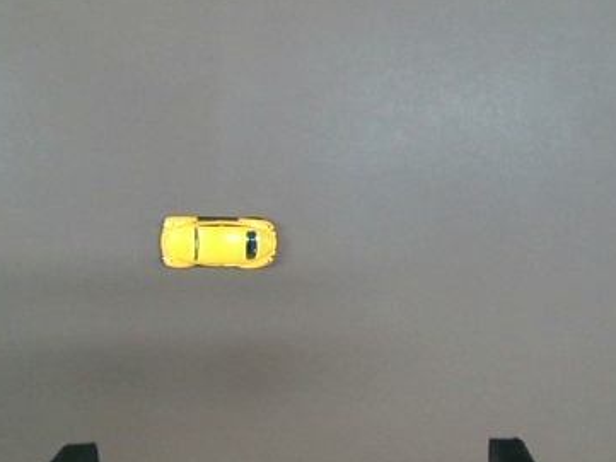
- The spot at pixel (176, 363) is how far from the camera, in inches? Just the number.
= 24.9
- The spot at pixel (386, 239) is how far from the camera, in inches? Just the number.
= 24.1
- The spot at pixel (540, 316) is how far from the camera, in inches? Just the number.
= 24.0
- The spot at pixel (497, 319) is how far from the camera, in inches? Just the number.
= 24.1
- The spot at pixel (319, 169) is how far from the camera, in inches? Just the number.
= 24.1
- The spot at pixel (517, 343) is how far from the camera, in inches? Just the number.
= 24.1
